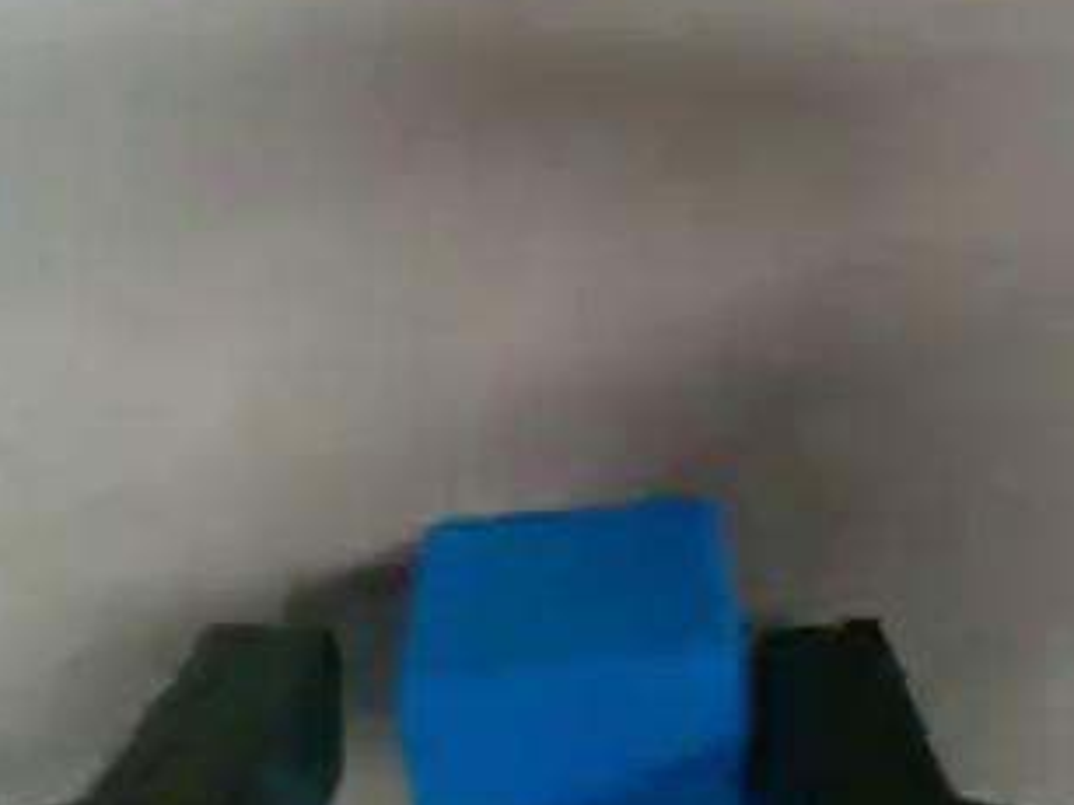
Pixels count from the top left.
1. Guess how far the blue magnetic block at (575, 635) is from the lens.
135 mm.
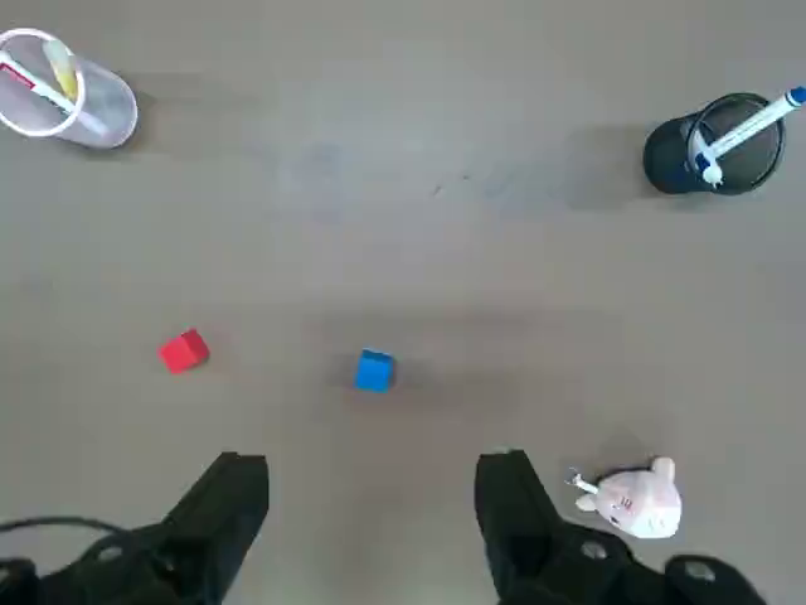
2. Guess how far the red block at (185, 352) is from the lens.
533 mm.
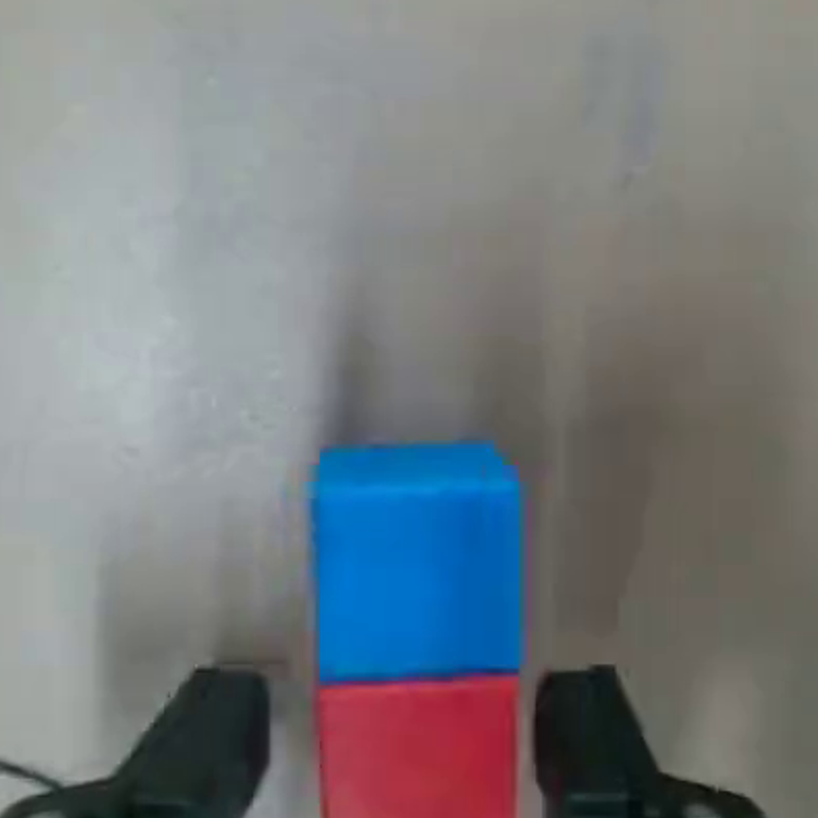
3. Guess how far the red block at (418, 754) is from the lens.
136 mm.
